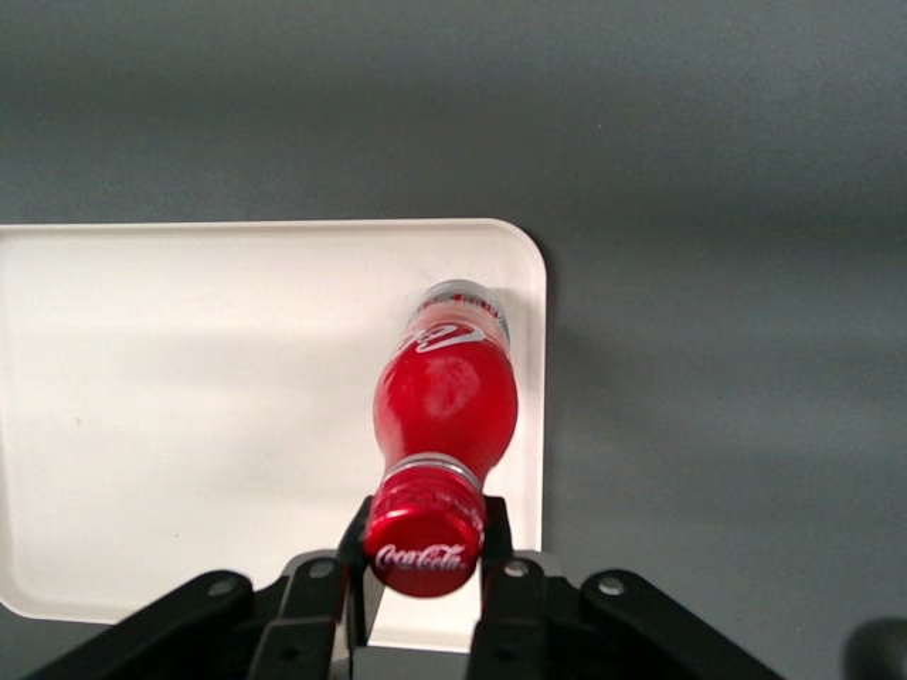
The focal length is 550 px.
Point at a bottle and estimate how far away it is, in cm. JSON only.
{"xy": [445, 393], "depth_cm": 15.7}
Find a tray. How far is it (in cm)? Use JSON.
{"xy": [190, 367], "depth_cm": 34.5}
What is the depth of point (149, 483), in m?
0.357
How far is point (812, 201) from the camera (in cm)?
29.8
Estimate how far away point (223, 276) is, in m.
0.336
